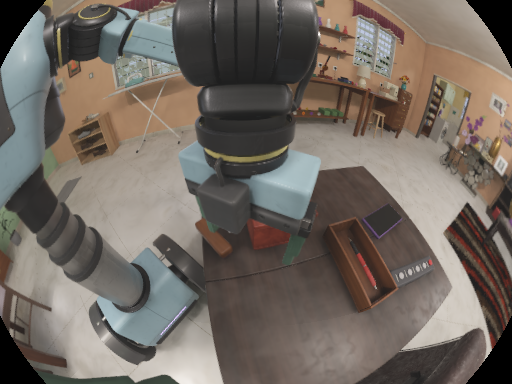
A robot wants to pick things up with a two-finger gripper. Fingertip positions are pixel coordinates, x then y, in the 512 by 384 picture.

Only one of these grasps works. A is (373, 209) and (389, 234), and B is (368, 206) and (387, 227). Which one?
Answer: A

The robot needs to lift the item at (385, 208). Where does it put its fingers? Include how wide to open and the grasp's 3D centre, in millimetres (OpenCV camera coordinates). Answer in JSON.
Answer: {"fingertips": [[373, 209], [393, 231]], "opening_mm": 90, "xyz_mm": [353, 79, 380]}

